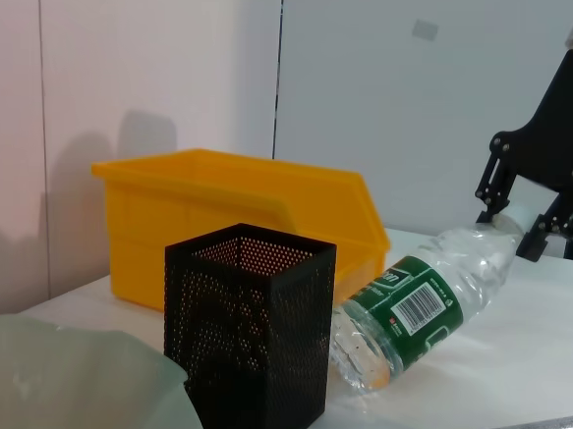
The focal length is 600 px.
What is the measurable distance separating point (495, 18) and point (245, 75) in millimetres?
310

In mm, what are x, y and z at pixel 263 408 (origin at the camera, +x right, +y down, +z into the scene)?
(-12, 100, 309)

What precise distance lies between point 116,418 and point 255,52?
1.854 feet

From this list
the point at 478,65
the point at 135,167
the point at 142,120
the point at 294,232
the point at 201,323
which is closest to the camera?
the point at 201,323

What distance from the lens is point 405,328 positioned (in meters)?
0.363

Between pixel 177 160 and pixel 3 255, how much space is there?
0.166 metres

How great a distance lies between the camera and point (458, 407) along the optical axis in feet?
1.278

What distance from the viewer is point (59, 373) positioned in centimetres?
33.7

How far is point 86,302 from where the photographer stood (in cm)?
51.5

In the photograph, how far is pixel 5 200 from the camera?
0.488m

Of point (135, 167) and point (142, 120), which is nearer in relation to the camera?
point (135, 167)

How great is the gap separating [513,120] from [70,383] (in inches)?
23.40

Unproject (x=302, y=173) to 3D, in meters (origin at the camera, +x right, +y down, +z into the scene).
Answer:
(0.014, -0.037, 0.536)

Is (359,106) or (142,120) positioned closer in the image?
(142,120)

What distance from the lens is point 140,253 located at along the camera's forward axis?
483 mm

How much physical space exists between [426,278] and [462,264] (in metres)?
0.028

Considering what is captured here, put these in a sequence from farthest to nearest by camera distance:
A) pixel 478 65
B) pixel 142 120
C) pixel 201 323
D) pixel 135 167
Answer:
1. pixel 478 65
2. pixel 142 120
3. pixel 135 167
4. pixel 201 323

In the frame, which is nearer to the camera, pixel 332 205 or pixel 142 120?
pixel 332 205

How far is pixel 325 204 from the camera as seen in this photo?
20.87 inches

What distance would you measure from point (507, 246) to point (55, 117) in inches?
14.91

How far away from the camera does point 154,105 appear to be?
62.6cm

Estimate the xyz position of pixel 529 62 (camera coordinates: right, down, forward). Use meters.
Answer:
(0.285, -0.179, 0.706)

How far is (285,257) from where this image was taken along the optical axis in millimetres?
367
